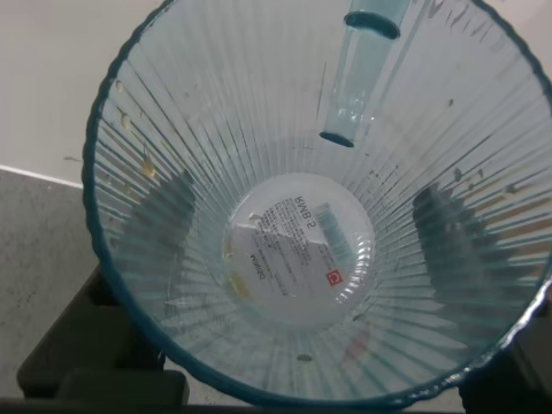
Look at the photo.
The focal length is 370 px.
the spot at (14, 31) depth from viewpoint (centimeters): 30.4
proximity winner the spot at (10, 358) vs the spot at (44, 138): spot at (10, 358)
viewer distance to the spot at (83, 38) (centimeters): 32.0
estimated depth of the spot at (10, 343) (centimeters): 30.2
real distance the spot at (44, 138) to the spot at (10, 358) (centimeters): 21.3
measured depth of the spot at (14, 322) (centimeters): 31.1
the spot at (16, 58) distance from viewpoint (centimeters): 31.8
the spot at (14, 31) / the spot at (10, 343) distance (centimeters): 25.8
